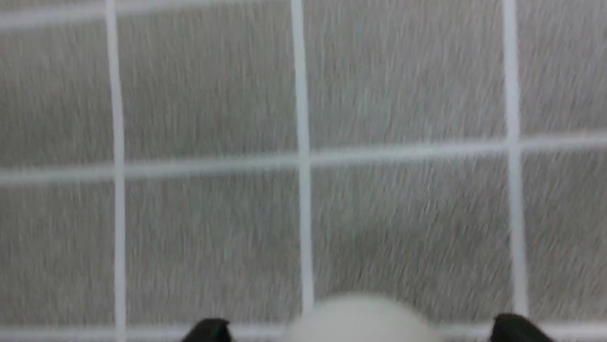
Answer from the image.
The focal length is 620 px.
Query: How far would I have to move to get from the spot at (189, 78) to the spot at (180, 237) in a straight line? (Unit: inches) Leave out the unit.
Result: 1.6
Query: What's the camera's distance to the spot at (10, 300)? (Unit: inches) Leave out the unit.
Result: 6.7
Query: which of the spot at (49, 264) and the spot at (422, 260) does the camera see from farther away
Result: spot at (49, 264)
